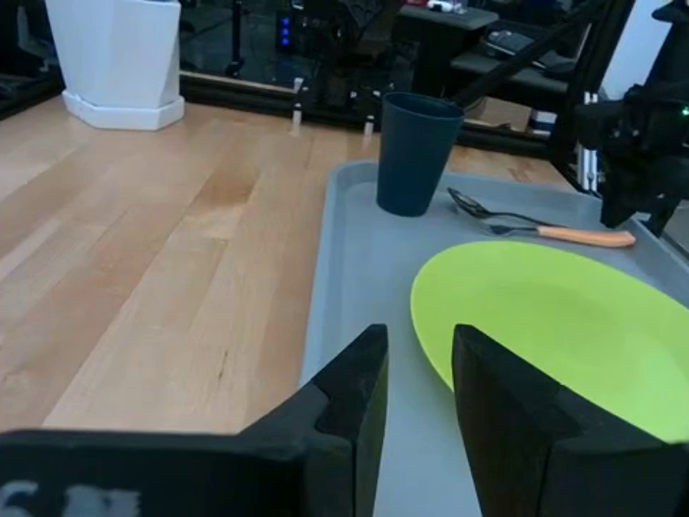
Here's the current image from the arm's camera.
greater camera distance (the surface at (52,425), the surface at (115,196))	The surface at (115,196)
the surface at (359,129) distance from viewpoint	71.9 centimetres
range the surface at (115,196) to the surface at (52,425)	25.1 centimetres
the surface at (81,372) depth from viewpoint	26.4 centimetres
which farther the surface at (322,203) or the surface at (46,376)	The surface at (322,203)
